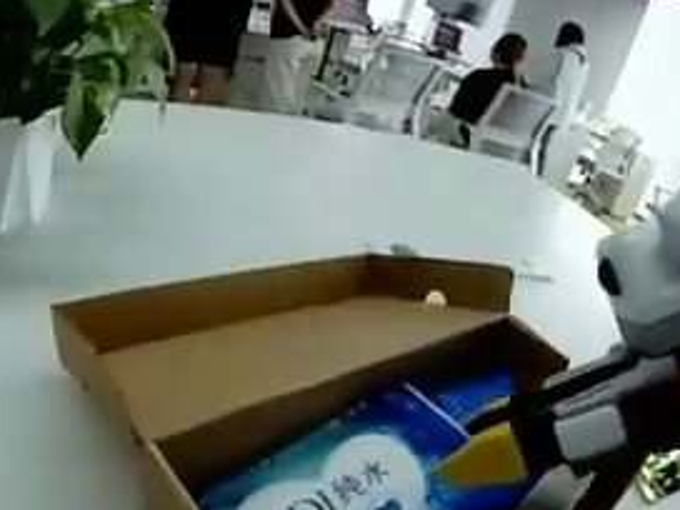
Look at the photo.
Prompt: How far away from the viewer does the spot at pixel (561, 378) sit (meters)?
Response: 0.283 m

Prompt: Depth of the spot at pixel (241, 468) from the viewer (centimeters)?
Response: 25.4 cm

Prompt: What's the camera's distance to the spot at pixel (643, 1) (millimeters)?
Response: 4945 mm

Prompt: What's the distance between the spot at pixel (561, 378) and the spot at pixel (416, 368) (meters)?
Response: 0.091 m

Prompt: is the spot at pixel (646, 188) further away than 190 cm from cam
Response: Yes

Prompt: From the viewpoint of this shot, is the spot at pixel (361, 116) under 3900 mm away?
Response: Yes

